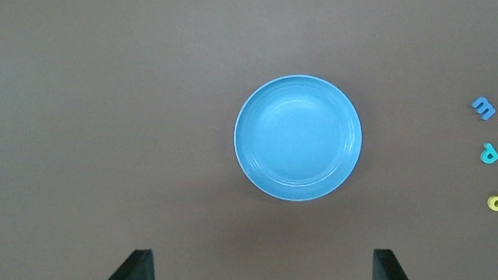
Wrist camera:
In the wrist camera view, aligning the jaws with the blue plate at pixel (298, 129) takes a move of 3 cm to the right and 0 cm up.
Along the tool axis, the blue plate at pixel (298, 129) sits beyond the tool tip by 43 cm.
